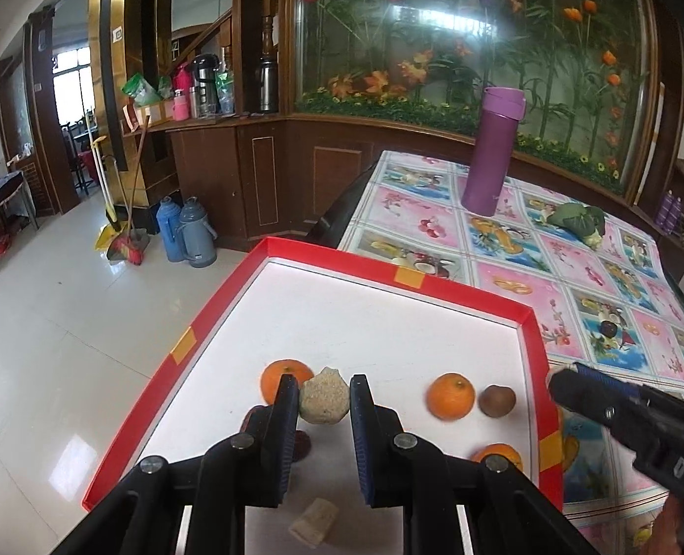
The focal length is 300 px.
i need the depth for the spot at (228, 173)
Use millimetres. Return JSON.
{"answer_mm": 1368}
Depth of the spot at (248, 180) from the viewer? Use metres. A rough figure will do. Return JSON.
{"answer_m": 1.41}
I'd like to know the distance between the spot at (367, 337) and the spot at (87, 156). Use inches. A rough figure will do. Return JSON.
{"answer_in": 154}
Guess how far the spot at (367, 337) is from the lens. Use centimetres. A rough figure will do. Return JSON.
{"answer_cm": 23}
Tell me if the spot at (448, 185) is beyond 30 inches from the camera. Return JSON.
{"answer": false}
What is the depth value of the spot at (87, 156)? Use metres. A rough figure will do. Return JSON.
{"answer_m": 2.37}
